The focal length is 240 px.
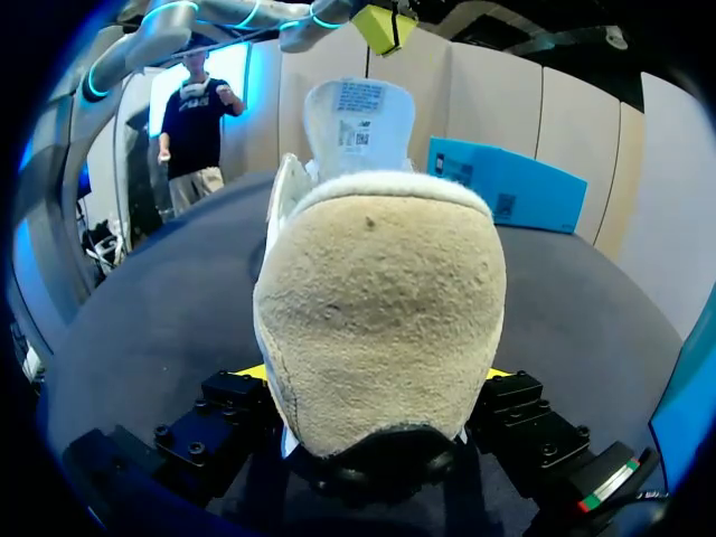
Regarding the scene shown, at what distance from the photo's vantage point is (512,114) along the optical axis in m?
1.331

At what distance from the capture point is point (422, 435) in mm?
51

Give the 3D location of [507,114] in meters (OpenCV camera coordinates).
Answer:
(1.086, -1.302, 1.348)

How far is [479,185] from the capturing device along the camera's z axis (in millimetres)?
391

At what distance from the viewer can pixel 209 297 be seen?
18.4cm

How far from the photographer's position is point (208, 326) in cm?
15.6

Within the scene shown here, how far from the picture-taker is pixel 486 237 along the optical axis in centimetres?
5.5

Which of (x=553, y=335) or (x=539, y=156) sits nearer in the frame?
(x=553, y=335)

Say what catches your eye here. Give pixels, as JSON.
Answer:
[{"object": "tongue", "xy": [358, 112]}]

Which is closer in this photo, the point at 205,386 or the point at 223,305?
the point at 205,386

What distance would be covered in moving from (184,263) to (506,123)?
214.4 centimetres

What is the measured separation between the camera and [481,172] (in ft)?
1.241

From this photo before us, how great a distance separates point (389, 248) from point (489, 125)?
2.069 m

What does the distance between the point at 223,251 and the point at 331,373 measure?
280 millimetres

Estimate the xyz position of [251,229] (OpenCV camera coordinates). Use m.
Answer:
(-0.181, -0.067, 0.311)

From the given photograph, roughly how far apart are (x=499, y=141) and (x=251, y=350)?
6.903 feet

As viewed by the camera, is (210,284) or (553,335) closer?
(553,335)

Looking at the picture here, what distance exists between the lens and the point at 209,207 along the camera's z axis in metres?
0.414
